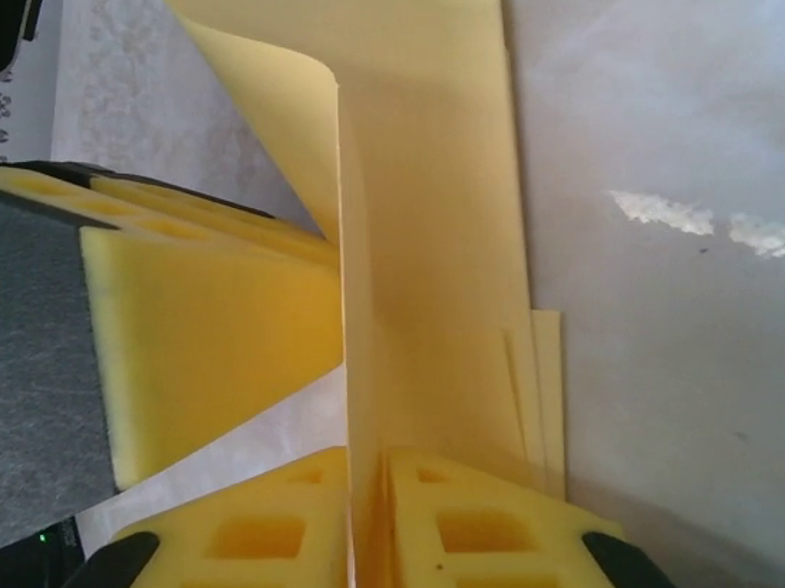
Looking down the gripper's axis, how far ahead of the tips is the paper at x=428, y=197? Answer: Approx. 27 millimetres.
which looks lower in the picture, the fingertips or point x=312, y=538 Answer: Point x=312, y=538.
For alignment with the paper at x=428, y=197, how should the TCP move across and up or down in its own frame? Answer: Right 10 millimetres and up 39 millimetres.
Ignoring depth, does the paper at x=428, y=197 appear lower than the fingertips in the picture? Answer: No.
